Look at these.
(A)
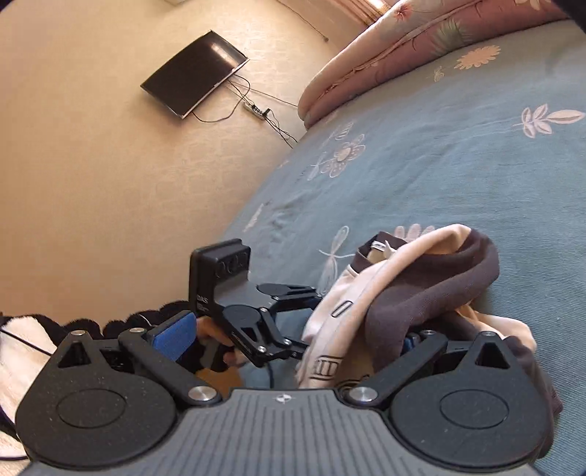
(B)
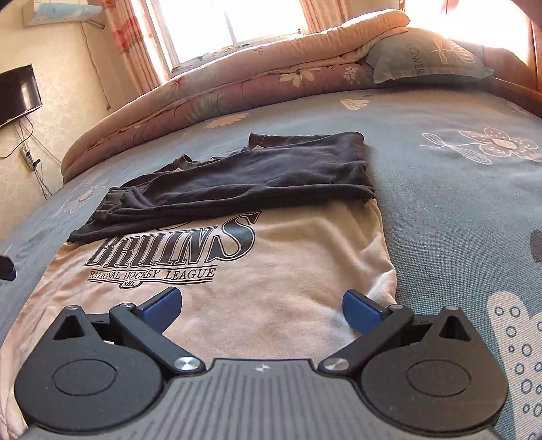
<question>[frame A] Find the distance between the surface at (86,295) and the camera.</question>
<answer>1.51 m.</answer>
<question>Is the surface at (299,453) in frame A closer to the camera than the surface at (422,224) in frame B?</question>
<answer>Yes.</answer>
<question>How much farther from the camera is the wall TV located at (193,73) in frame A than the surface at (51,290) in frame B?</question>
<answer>1.32 m.</answer>
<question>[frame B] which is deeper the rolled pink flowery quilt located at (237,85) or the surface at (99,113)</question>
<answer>The surface at (99,113).</answer>
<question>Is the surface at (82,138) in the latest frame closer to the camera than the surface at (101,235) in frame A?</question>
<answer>Yes.</answer>
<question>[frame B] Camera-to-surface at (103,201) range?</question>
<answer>0.40 m.</answer>
